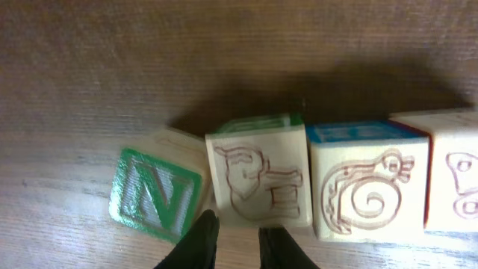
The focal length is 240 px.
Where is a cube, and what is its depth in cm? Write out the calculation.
Position in the image: (369, 155)
Edge pixels: (312, 181), (426, 181)
Apparent span = 426 - 312 = 114 px
True span ≈ 3.1 cm
Distance from the camera = focal length · true span / apparent span = 240 · 3.1 / 114 = 6.5 cm
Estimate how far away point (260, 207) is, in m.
0.074
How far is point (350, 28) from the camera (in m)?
0.088
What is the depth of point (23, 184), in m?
0.130
